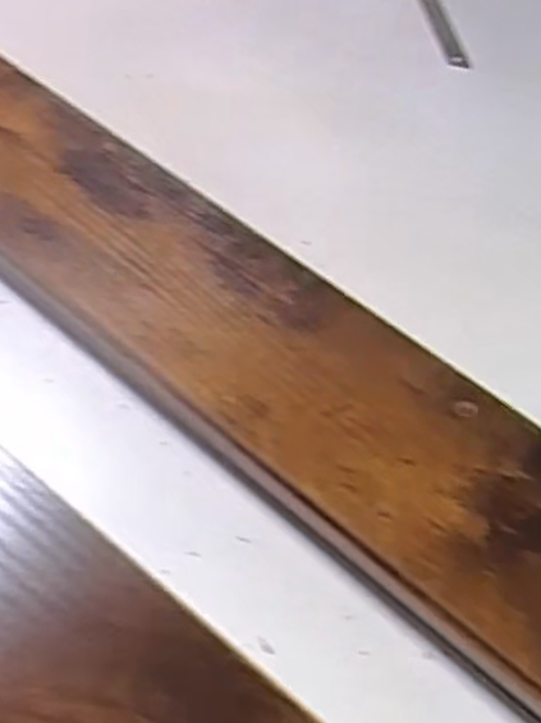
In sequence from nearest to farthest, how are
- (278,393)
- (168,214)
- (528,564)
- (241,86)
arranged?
1. (528,564)
2. (278,393)
3. (168,214)
4. (241,86)

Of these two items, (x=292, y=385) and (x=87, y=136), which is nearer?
(x=292, y=385)

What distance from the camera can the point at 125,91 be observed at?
62.7 centimetres

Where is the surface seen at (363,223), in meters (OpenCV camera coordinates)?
(0.062, -0.091, 0.561)

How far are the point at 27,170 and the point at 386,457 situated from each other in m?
0.275

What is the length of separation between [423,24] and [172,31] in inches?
7.90

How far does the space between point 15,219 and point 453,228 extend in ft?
0.907

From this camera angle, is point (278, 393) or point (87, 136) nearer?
point (278, 393)

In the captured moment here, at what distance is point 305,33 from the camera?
0.629m

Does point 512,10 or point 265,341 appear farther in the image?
point 512,10

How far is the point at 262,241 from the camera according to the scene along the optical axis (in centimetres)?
47.9

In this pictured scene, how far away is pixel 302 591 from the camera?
0.445 metres

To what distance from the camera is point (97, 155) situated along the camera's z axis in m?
0.514

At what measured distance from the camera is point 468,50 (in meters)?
0.631

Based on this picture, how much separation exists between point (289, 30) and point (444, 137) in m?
0.147

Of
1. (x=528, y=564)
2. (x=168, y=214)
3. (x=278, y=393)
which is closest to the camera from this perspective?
(x=528, y=564)

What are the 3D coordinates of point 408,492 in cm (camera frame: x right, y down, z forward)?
(6.4, 6.0, 40.3)

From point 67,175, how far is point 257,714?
35.7cm

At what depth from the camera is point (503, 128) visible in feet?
1.944

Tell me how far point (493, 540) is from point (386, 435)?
0.068m

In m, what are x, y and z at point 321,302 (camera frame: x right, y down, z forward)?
(0.028, -0.032, 0.461)

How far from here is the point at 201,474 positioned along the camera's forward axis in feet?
1.573

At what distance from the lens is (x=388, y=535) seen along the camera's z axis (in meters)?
0.396
